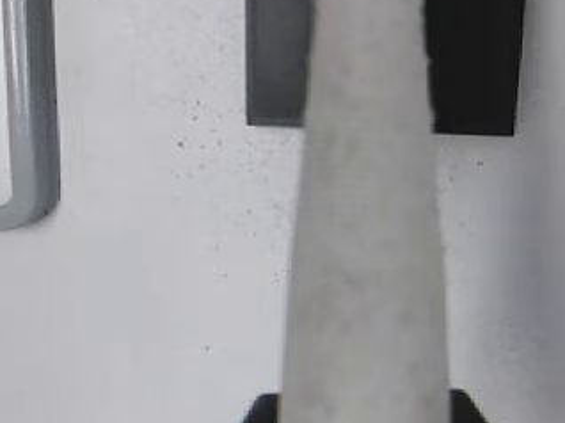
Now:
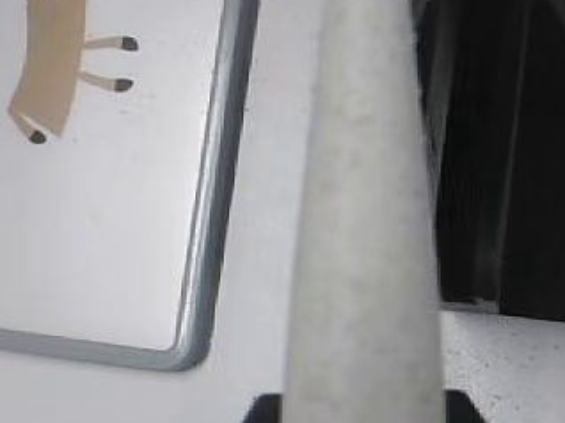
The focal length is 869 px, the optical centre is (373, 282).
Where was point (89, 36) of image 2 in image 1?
out of view
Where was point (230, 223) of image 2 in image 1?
[56, 29]
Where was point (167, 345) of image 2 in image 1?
[5, 198]
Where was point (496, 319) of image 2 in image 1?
hidden
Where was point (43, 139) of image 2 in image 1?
out of view
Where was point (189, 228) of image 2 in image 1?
[2, 42]
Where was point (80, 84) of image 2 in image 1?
out of view
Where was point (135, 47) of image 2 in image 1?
out of view
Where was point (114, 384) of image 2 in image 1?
out of view
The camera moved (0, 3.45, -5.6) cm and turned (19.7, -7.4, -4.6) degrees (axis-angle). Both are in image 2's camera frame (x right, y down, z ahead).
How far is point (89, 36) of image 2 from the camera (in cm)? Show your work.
In image 1: out of view, so can't triangulate
Depth ≈ 33.2 cm
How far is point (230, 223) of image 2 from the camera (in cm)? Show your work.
In image 1: (56, 29)
Lens distortion: small
Corrected for the turn = (56, 29) rotated by (-19.7, 7.4, 4.6) degrees = (197, 320)
Disparity in y = 320 - 223 = 97 px
Pixels from centre = 320 - 282 = 38 px
Depth = (focal length * move down - pixels from centre * move ahead) / disparity = (869 * 3.45 - 38 * (-5.6)) / 97 = (2998.05 - (-212.8)) / 97 = 3210.85 / 97 = 33.1 cm
